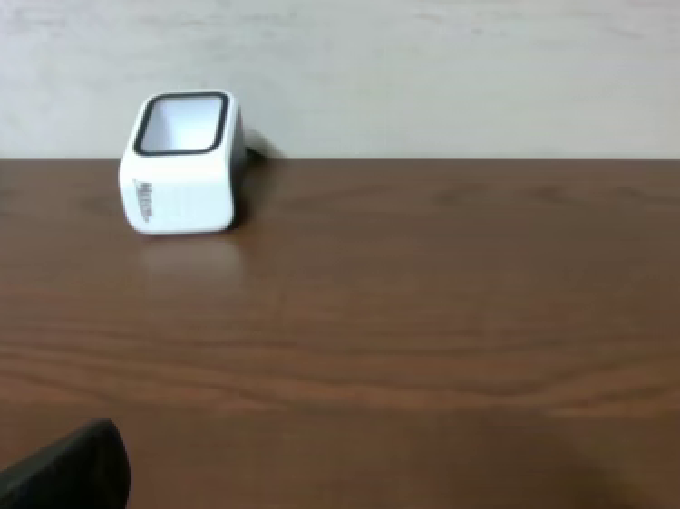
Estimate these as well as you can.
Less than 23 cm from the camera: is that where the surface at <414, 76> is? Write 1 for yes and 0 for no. 0
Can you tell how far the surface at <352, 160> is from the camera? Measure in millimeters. 615
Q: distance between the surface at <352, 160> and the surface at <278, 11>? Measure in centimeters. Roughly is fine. 16
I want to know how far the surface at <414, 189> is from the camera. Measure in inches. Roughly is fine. 22
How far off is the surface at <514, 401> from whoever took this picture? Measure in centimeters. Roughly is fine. 32
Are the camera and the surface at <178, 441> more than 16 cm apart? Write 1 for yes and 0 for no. 1
